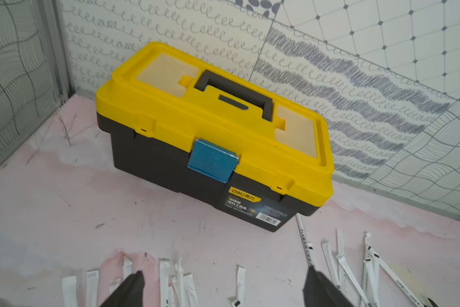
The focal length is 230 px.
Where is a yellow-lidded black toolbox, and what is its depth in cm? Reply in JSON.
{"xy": [215, 130], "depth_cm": 31.6}
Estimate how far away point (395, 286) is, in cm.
43.7
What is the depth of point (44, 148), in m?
0.418
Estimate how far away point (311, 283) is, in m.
0.094
